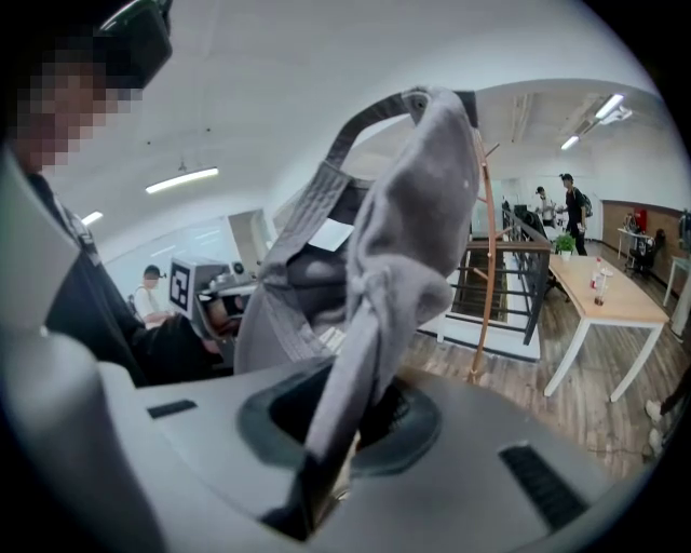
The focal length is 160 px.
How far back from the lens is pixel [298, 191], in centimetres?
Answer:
It's 282.0 cm away.
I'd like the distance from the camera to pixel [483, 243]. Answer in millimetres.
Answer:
Its depth is about 1117 mm.
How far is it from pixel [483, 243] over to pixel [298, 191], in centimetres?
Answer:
My estimate is 297.6 cm.
